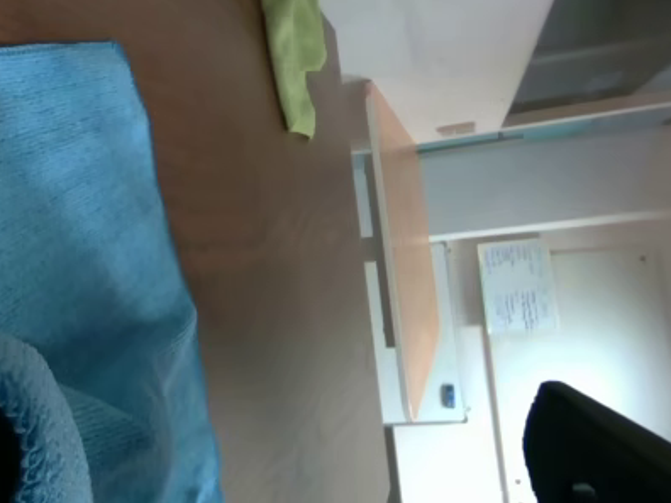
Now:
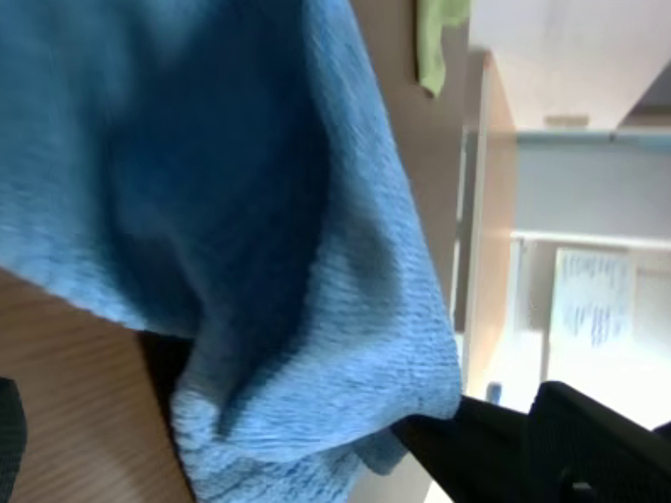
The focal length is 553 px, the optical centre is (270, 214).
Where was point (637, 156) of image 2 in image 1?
[528, 148]
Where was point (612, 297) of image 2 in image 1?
[534, 280]
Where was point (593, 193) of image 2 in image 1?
[497, 188]
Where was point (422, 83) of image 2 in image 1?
[293, 130]
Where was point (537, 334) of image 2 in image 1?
[476, 328]
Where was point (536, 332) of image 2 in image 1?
[474, 327]
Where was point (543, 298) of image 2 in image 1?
[474, 294]
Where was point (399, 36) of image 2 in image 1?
[257, 95]
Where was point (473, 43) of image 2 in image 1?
[348, 76]
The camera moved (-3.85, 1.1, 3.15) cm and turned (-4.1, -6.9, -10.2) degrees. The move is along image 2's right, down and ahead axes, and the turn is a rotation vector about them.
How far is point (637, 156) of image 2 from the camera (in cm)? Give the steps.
In image 1: (528, 148)
Lens distortion: small
With the camera's turn undone = (528, 148) rotated by (4.1, 6.9, 10.2) degrees = (629, 159)
Disparity in x = 629 - 637 = -8 px, too small to triangulate
Depth by eye ≈ 305.9 cm
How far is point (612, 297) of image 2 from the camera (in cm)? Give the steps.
In image 1: (534, 280)
Lens distortion: small
With the camera's turn undone = (534, 280) rotated by (4.1, 6.9, 10.2) degrees = (604, 298)
Disparity in x = 604 - 612 = -8 px, too small to triangulate
Depth by eye ≈ 325.1 cm
